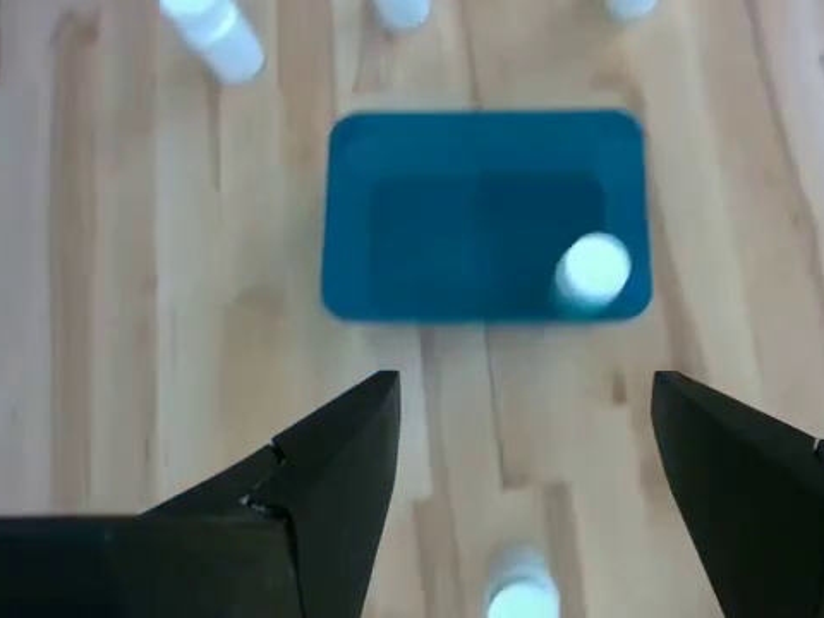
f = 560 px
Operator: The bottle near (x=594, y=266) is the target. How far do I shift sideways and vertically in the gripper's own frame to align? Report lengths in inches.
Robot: Right: 1.9 in, down: 1.2 in
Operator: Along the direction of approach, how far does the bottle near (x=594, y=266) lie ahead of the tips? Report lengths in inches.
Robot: 7.7 in
